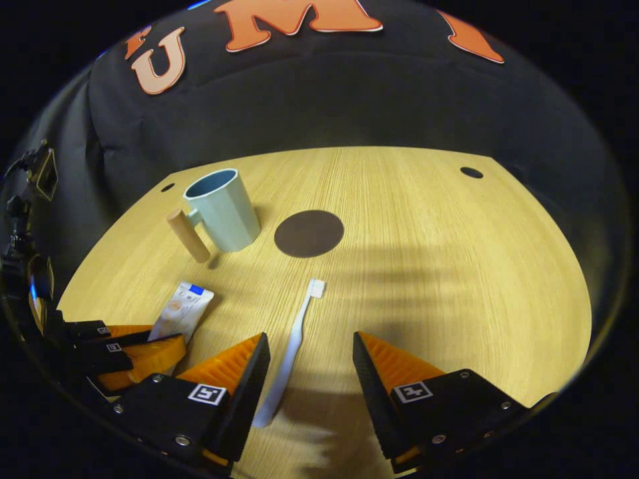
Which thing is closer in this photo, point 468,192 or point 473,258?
point 473,258

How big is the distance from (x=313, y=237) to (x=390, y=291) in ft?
0.37

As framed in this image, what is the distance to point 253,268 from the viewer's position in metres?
0.23

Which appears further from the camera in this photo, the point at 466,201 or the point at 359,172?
the point at 359,172

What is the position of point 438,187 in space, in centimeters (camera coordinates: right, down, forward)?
(19.1, -9.5, 29.5)

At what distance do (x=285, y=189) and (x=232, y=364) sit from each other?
1.025ft

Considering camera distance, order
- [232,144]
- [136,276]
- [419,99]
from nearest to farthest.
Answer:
[136,276]
[419,99]
[232,144]

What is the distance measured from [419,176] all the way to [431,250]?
0.609 ft

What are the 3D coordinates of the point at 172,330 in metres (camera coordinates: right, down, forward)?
(-0.141, 0.099, 0.151)

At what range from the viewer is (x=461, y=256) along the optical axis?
0.19 metres

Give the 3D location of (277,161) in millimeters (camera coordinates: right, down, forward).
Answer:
(-94, -204, 461)

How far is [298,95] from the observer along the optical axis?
0.38 metres

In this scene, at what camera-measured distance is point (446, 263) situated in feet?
0.63

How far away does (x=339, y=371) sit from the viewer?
135 mm

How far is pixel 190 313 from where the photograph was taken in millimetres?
169

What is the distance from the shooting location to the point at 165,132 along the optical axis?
0.47 meters

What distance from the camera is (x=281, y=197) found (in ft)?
1.09

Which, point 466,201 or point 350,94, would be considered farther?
point 350,94

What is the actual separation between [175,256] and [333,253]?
0.24m

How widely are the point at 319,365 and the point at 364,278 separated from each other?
3.92 inches

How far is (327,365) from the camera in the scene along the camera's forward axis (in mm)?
140

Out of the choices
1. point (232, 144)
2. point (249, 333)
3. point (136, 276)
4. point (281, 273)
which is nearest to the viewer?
point (249, 333)

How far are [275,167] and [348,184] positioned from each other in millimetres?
190
